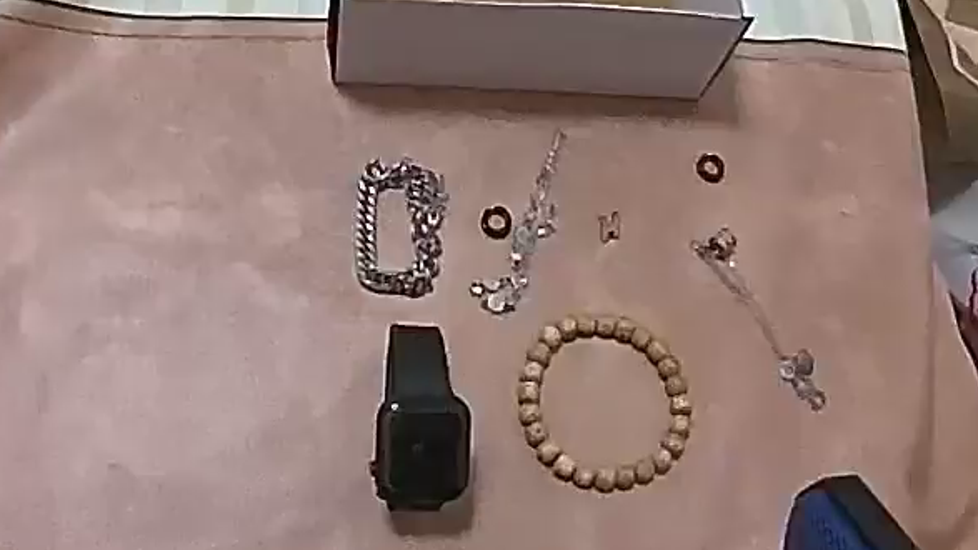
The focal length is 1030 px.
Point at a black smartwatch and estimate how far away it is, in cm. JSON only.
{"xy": [420, 422], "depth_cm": 35.7}
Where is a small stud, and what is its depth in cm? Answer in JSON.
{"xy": [612, 225], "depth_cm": 44.7}
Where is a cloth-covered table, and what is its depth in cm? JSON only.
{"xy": [84, 322], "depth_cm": 41.9}
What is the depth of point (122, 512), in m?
0.39
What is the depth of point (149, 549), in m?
0.38
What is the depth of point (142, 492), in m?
0.39
